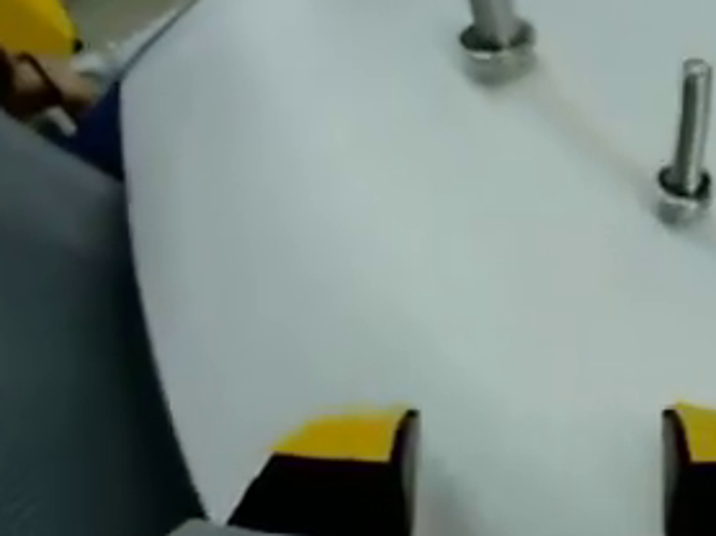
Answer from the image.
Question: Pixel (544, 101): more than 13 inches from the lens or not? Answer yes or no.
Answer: no

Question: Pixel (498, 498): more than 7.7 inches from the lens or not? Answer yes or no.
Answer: no

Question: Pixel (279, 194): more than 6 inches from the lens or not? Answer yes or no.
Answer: yes

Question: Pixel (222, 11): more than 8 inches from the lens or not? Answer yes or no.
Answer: yes

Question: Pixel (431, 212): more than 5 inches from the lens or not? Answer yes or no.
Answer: yes

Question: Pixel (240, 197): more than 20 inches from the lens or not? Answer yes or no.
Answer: no

